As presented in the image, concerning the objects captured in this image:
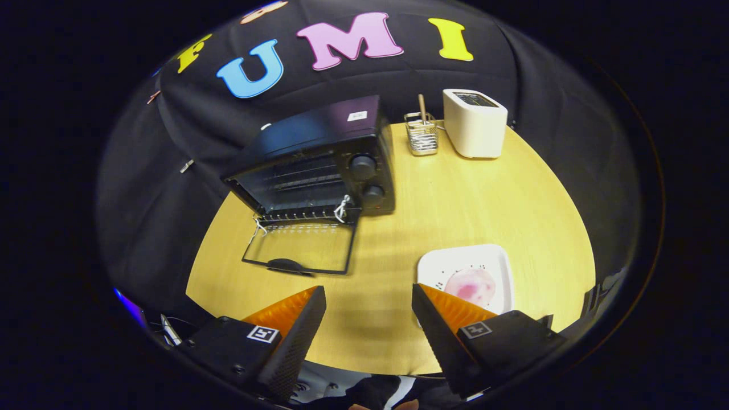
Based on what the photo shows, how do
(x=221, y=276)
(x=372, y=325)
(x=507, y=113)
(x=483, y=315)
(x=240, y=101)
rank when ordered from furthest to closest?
(x=240, y=101), (x=221, y=276), (x=507, y=113), (x=372, y=325), (x=483, y=315)

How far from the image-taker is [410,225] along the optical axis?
34.3cm

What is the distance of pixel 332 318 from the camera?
260 millimetres

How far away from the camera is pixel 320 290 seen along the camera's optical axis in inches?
5.38

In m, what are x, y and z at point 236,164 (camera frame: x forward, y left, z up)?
(0.303, 0.278, 0.115)

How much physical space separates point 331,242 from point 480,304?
296 mm

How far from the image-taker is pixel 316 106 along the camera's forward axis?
66.0 centimetres

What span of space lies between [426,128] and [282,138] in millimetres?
360

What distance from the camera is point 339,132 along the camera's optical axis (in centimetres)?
24.7

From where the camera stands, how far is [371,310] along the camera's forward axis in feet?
0.852

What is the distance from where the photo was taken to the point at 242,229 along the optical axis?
1.487ft

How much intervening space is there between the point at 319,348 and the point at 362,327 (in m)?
0.096

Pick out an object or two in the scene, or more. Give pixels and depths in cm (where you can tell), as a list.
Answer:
- round pale wooden table (467, 193): 35.5 cm
- black toaster oven (319, 159)
- white square plate (484, 259): 25.6 cm

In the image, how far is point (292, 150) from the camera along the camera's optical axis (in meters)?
0.250

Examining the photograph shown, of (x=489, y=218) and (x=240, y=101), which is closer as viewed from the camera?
(x=489, y=218)

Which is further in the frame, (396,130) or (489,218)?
(396,130)

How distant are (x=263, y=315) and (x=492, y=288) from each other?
294 mm

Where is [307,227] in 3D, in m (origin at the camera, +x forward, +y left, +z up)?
(0.391, 0.135, -0.038)
